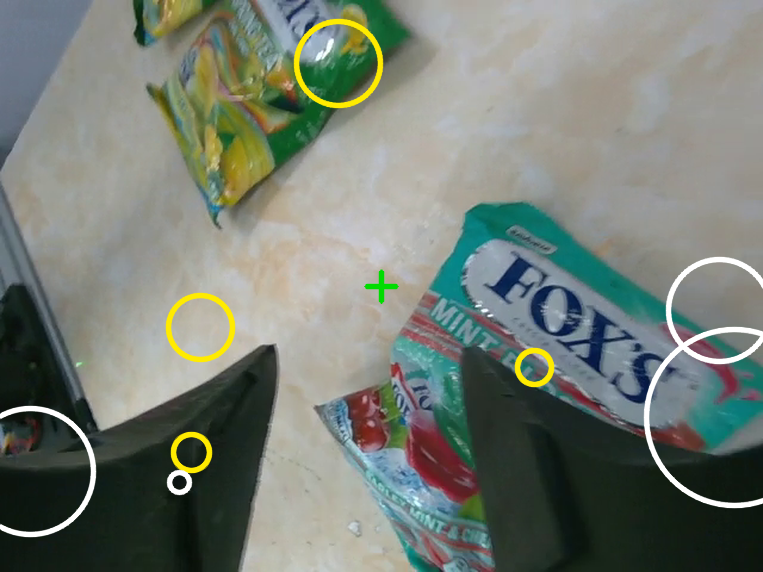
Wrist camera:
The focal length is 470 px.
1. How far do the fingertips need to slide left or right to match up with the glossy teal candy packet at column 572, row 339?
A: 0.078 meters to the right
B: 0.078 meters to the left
A
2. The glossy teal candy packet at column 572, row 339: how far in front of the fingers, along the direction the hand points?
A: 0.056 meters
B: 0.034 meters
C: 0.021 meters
C
